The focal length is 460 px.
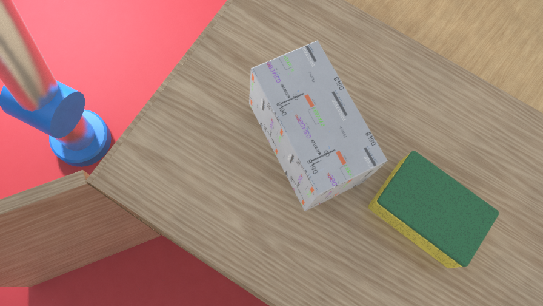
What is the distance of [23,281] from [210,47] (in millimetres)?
521

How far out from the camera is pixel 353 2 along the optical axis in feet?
6.09

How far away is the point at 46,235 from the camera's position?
1.762 ft

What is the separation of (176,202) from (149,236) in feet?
1.31

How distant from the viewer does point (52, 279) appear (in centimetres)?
80.0

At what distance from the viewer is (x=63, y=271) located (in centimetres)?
78.3

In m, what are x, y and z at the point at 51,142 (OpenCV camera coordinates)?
(-0.402, -0.018, 0.835)

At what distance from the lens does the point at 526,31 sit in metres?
1.87

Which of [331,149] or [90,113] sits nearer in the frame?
[331,149]

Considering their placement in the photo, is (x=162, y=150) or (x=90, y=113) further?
(x=90, y=113)

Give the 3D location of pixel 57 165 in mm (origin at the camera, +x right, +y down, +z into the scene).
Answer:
(-403, 23, 859)

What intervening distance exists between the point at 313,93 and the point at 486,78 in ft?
5.41

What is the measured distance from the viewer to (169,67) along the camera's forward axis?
93.2 cm

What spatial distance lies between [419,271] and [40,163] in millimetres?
724

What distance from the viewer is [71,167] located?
859 mm

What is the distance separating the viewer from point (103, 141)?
84.2 cm
